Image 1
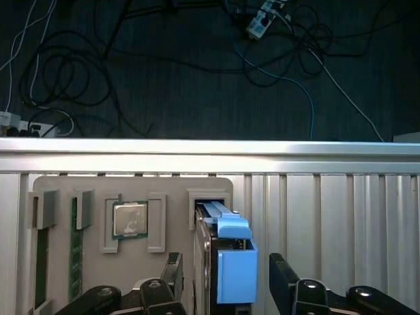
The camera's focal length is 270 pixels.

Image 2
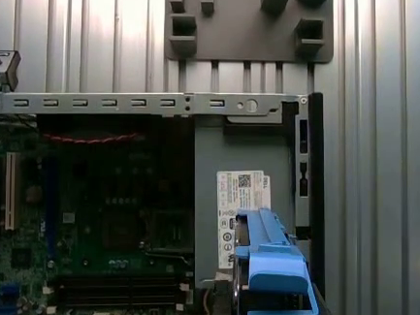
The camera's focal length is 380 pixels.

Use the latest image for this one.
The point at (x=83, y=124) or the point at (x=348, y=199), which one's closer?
The point at (x=83, y=124)
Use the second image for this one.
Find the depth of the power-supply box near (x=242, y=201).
0.307 metres
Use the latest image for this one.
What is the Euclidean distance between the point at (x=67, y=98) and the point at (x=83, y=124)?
0.024 metres
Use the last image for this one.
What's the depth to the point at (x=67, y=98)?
0.298 metres
